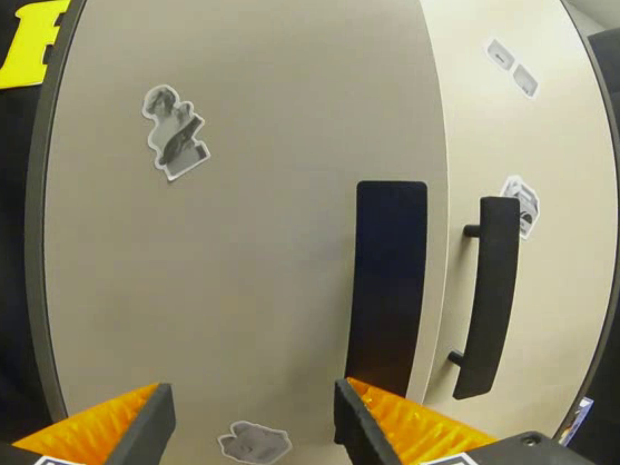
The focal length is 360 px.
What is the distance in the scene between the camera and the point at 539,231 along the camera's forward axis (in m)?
0.233

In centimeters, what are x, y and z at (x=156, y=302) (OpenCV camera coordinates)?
(-8.7, 4.7, 18.7)

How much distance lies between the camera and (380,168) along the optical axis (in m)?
0.192

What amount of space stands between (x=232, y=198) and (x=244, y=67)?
9.1 centimetres

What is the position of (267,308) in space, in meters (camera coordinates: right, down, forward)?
(-0.022, 0.048, 0.191)

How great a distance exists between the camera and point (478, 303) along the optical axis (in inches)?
6.97

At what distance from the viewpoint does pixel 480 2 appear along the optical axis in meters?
0.233

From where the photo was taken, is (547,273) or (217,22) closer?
(217,22)

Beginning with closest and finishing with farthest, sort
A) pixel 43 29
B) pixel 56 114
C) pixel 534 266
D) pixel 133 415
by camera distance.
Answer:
pixel 133 415 → pixel 56 114 → pixel 534 266 → pixel 43 29

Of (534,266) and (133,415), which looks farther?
(534,266)

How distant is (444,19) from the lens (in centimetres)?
22.2

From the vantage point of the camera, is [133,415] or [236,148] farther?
[236,148]

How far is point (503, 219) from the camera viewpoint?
17.8 cm

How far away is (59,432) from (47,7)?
1041mm

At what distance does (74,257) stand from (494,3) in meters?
0.425

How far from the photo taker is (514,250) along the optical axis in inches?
6.99

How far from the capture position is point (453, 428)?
99 millimetres

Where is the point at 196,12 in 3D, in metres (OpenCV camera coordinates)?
(-0.069, -0.167, 0.186)

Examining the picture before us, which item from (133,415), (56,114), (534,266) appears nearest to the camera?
(133,415)

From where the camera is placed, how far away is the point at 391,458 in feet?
0.276

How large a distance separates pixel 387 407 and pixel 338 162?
0.139 metres

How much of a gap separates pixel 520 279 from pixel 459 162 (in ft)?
0.354

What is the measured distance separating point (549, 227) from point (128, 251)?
299mm
